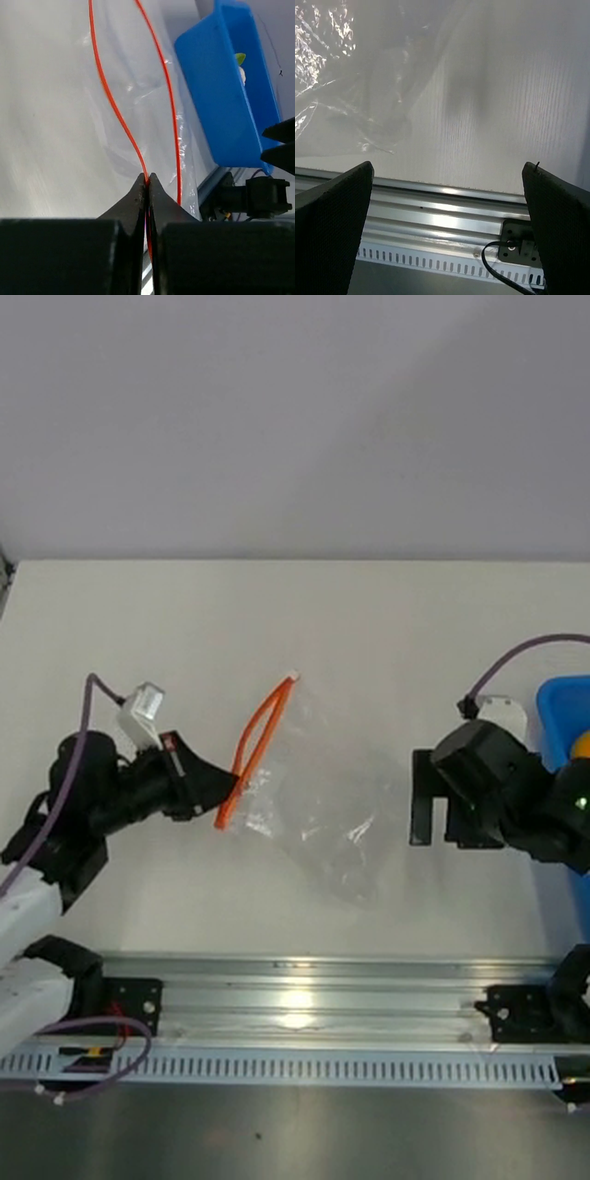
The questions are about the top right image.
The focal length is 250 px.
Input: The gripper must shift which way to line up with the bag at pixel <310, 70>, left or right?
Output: Left
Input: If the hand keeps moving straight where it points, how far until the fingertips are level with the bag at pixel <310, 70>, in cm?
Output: 21.8 cm
